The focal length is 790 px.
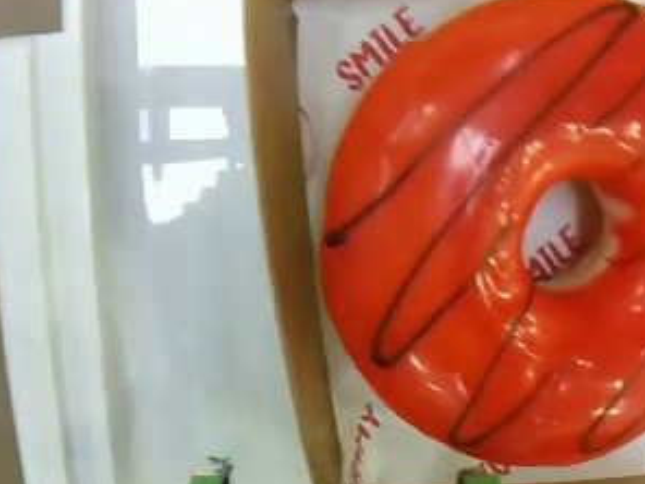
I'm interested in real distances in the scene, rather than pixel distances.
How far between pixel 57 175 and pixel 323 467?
76mm

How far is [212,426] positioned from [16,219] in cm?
6.2

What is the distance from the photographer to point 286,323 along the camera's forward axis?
5.56 inches

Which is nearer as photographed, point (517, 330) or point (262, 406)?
point (517, 330)

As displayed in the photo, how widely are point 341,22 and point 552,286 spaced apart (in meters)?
0.066

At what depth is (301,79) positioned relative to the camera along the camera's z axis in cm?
15.5

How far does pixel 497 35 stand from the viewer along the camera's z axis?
13.0cm

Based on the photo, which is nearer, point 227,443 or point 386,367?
point 386,367

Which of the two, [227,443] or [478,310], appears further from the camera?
[227,443]

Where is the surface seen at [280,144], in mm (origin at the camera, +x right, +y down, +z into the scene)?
(-8, -18, 143)

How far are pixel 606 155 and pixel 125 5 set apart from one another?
0.313 feet

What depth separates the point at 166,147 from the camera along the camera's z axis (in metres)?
0.156

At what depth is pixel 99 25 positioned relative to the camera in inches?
5.67

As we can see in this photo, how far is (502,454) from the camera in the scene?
0.481ft

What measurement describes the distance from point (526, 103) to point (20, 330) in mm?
102

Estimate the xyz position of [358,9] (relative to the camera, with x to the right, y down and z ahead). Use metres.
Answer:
(0.007, -0.046, 0.153)

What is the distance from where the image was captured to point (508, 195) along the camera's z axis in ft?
0.428

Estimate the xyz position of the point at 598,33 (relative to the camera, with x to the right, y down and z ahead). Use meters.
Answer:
(0.048, -0.037, 0.130)

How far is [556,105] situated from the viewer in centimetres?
12.8

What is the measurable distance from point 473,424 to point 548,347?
2.0 cm

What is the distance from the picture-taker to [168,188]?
0.517ft
